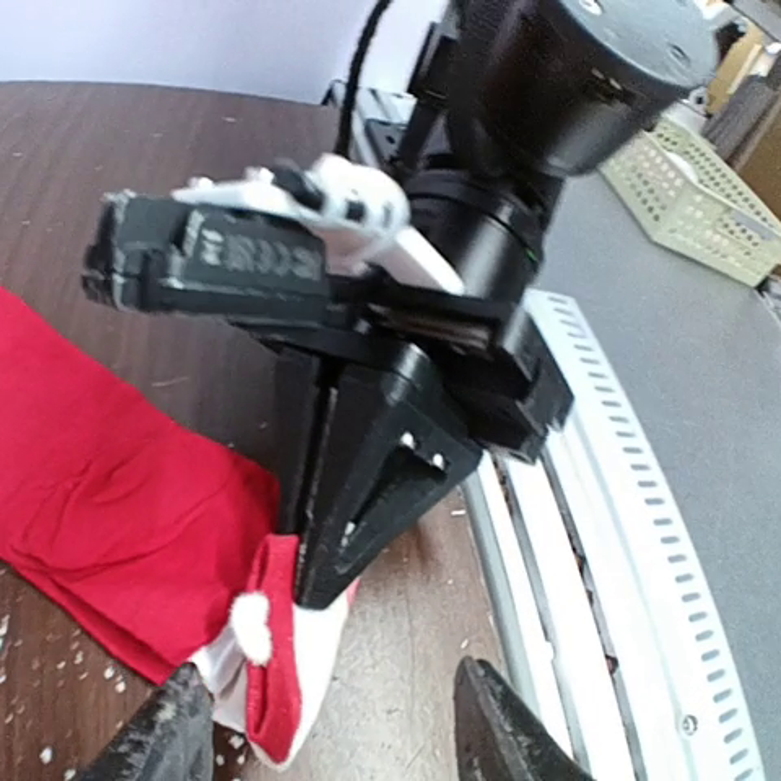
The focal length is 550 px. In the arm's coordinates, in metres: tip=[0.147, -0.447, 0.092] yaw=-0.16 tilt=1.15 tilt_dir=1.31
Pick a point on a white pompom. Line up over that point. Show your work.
White pompom: pixel (249, 617)
Where the gripper would land: (289, 720)
Error right in the picture ≈ -0.013 m
Error up in the picture ≈ 0.030 m
Picture right, in the arm's axes = (cos(yaw), sin(yaw)) = (cos(-0.16), sin(-0.16)) = (0.987, -0.159)
Picture up, in the arm's axes = (-sin(yaw), cos(yaw)) = (0.159, 0.987)
Move = error right × picture right + error up × picture up = -0.013 × (0.987, -0.159) + 0.030 × (0.159, 0.987) = (-0.008, 0.032) m
Goal = tip + move = (0.147, -0.447) + (-0.008, 0.032) = (0.139, -0.415) m
Length of the move = √((-0.008)² + 0.032²) = 0.033 m
Lined up before moving (within 0.02 m)? 0.033 ≥ 0.02, so no
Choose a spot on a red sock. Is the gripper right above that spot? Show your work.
Red sock: pixel (129, 516)
Where the gripper would land: (289, 720)
Error right in the picture ≈ -0.057 m
Error up in the picture ≈ 0.067 m
Picture right, in the arm's axes = (cos(yaw), sin(yaw)) = (cos(-0.16), sin(-0.16)) = (0.987, -0.159)
Picture up, in the arm's axes = (-sin(yaw), cos(yaw)) = (0.159, 0.987)
Move = error right × picture right + error up × picture up = -0.057 × (0.987, -0.159) + 0.067 × (0.159, 0.987) = (-0.046, 0.075) m
Goal = tip + move = (0.147, -0.447) + (-0.046, 0.075) = (0.101, -0.372) m
Length of the move = √((-0.046)² + 0.075²) = 0.088 m
Lined up (within 0.02 m)? 0.088 ≥ 0.02, so no
